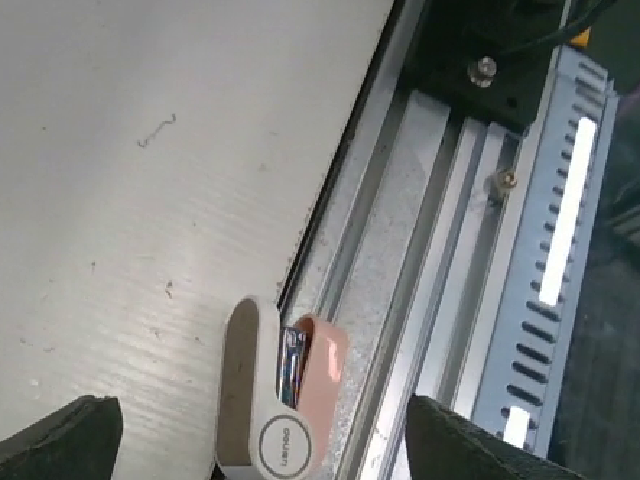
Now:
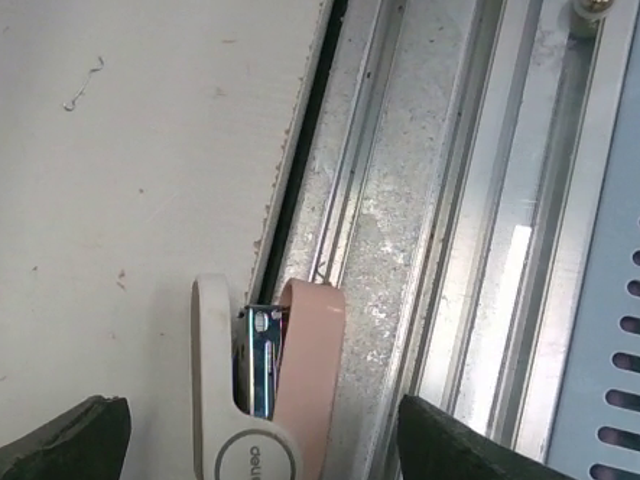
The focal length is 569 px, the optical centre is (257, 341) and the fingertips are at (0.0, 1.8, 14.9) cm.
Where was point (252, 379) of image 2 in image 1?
[281, 379]
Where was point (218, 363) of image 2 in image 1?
[268, 362]
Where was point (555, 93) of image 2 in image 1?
[478, 231]
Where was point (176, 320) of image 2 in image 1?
[211, 329]
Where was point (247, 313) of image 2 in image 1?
[282, 331]
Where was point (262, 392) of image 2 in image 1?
[288, 390]
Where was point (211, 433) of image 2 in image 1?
[258, 413]
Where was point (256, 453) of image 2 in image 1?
[287, 433]
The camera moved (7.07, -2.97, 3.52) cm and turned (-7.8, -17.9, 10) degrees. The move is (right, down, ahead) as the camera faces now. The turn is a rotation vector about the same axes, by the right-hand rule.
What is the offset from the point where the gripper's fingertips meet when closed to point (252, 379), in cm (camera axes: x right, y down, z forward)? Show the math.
Match in image 1: (281, 379)
Lens distortion: small
Without the rotation = (281, 379) rotated by (7.8, 17.9, -10) degrees = (467, 280)
Parallax in x = 467 - 252 = 215 px
Pixels from centre = 467 - 257 = 210 px
Depth = (focal length * move right - pixels from centre * move ahead) / parallax = (569 * 7.07 - 210 * 3.52) / 215 = (4022.83 - 739.2) / 215 = 3283.63 / 215 = 15.3 cm
Right of the camera = (x - centre x) * depth / focal length = (252 - 257) * 15.3 / 569 = -0.1 cm
Down from the camera = (y - centre y) * depth / focal length = (379 - 341) * 15.3 / 569 = 1.0 cm
Offset = (right, down, depth) - fingertips = (-0.1, 1.0, 15.3) - (0.0, 1.8, 14.9) = (-0.1, -0.8, 0.4) cm
Between the fingers? maybe
